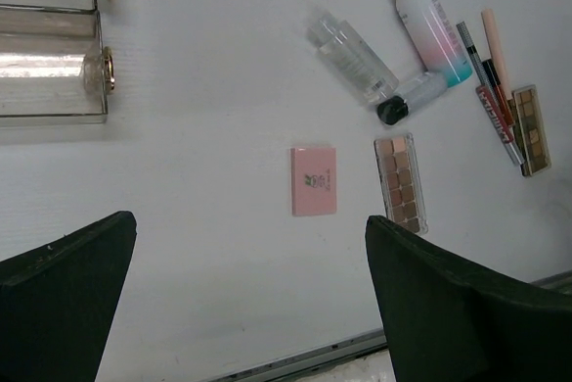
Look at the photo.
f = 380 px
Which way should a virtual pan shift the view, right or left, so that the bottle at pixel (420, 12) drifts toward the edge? left
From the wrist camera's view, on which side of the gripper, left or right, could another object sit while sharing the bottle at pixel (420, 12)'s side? right
